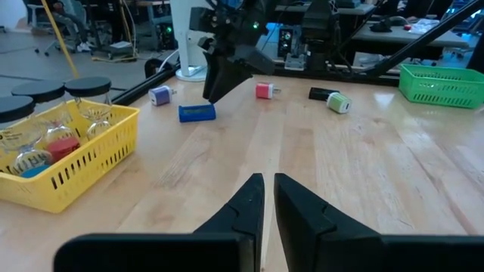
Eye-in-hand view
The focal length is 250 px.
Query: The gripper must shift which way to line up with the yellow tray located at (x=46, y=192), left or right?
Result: left
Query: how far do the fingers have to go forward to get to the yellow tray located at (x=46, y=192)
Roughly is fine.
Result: 4 in
